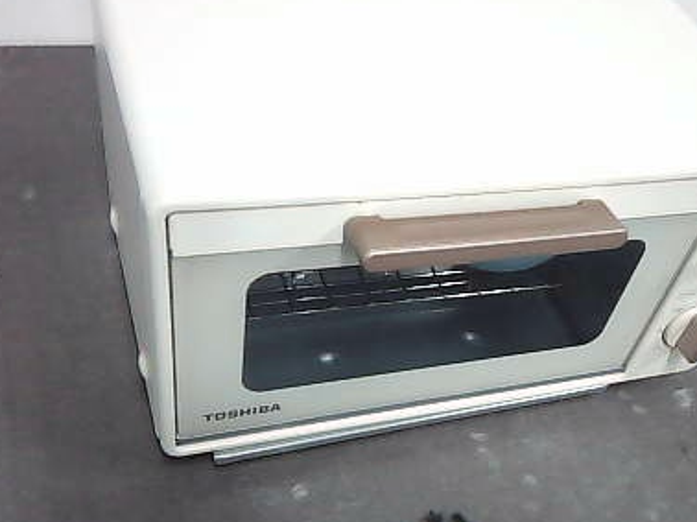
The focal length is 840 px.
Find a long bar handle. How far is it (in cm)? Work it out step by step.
Location: (487, 235)
Edge pixels: (343, 246), (623, 226)
Apparent size = √((623 − 343)² + (246 − 226)²) = 281 px
Physical size ≈ 13.8 cm
Depth = focal length × physical size / apparent size = 840 × 13.8 / 281 = 41.3 cm
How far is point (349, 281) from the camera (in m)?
0.46
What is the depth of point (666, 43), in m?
0.52
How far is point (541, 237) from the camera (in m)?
0.39
